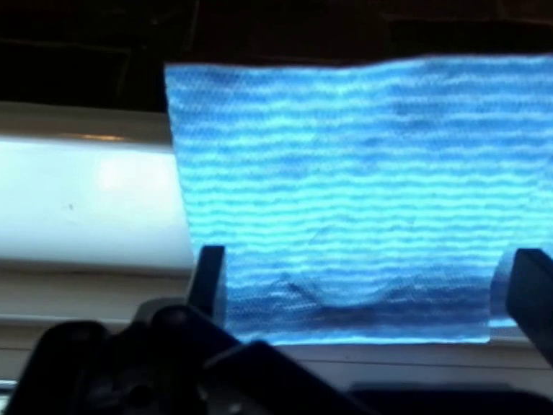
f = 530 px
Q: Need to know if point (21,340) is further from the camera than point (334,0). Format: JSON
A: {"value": false}
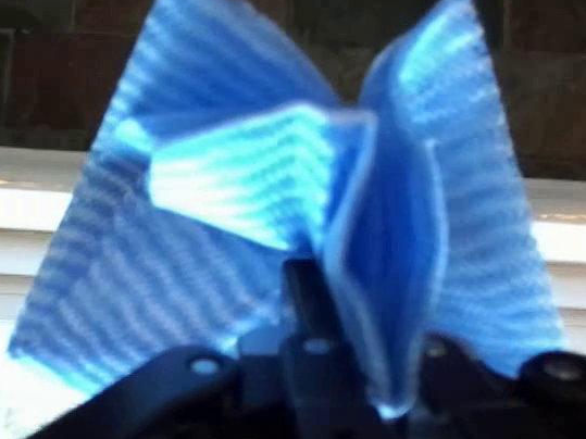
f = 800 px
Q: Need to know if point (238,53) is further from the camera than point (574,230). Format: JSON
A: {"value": false}
